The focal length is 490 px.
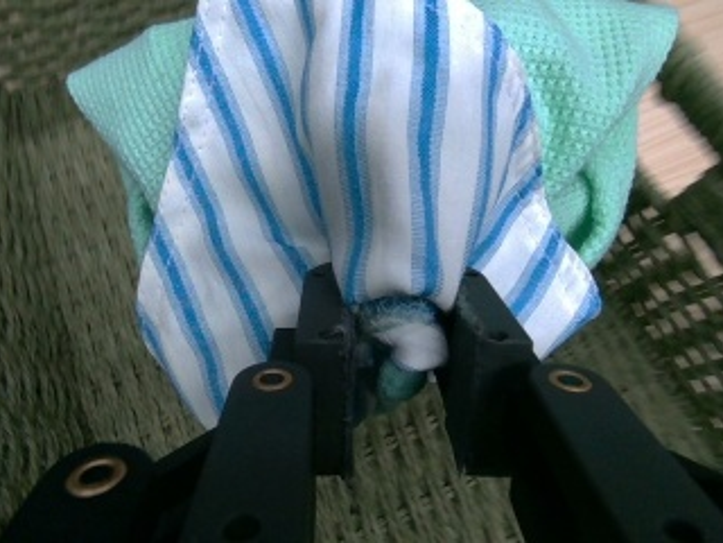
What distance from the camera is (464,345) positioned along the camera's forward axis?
3.20 inches

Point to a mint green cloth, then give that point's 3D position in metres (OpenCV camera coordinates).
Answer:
(581, 91), at (0.042, -0.035, 0.095)

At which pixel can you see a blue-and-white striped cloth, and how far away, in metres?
(367, 145), 0.079 metres

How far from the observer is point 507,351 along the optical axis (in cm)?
7.6

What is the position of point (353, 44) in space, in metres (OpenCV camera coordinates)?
(-0.001, -0.036, 0.077)

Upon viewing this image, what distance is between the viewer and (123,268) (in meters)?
0.248

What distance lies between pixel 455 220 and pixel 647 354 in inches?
7.64

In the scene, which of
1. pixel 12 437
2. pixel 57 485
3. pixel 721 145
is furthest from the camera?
pixel 12 437

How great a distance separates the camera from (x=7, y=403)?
18.1 cm

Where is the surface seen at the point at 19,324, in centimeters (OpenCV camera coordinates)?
(-14.9, 2.3, 20.8)

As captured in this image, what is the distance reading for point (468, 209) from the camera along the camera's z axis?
0.085 m

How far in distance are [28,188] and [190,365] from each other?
0.226 meters

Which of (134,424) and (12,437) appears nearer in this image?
(12,437)

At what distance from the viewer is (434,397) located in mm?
227

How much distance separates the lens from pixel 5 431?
0.568ft

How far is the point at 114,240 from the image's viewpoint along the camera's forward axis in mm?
254

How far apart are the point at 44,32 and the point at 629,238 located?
0.315m

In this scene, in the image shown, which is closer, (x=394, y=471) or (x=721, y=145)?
(x=721, y=145)
